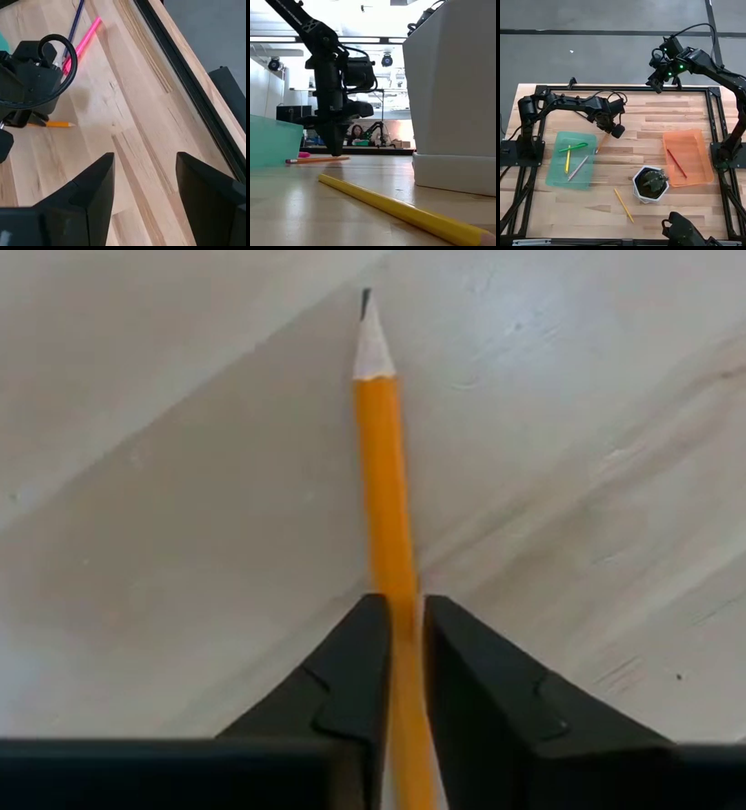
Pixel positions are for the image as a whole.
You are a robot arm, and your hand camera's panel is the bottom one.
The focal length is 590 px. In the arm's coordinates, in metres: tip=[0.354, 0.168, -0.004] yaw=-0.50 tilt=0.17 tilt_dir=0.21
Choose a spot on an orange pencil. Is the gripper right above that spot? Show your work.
Orange pencil: pixel (388, 463)
Spot straight below the gripper: (407, 610)
Gap right in the image ≈ -0.005 m
Gap up in the image ≈ 0.029 m
Image right, in the arm's axes = (cos(yaw), sin(yaw)) = (cos(-0.50), sin(-0.50)) = (0.878, -0.479)
Image up, in the arm's axes = (-sin(yaw), cos(yaw)) = (0.479, 0.878)
Move = gap right × image right + gap up × image up = -0.005 × (0.878, -0.479) + 0.029 × (0.479, 0.878) = (0.010, 0.028) m
Goal = tip + move = (0.354, 0.168) + (0.010, 0.028) = (0.364, 0.196) m
Distance to move = √(0.010² + 0.028²) = 0.030 m
Lined up (within 0.02 m)? 0.030 ≥ 0.02, so no
